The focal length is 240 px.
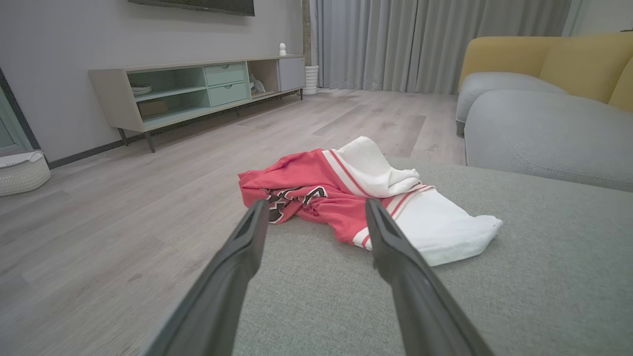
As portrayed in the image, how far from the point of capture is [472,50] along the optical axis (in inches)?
95.39

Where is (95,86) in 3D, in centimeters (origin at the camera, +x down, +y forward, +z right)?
(-64.4, 145.1, -139.3)

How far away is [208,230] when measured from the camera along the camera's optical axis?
873mm

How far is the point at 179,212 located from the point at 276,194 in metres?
0.846

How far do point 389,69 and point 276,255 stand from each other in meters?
3.778

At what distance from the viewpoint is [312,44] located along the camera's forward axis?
3.426 metres

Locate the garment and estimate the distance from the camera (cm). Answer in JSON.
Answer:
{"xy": [356, 198], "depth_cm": 28.8}

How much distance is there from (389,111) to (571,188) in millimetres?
2240

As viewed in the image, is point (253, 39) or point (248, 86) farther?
point (253, 39)

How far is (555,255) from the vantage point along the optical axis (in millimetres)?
222

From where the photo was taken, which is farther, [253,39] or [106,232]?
[253,39]

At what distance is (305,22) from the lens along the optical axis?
9.739 ft

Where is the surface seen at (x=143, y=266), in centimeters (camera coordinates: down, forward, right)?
(23.9, 72.4, -53.3)

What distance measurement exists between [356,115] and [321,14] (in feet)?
7.288

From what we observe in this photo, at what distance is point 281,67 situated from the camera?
2.498m

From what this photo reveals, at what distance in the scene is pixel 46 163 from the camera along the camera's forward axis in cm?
125.1

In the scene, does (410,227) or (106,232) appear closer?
(410,227)

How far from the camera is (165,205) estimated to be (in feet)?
3.329
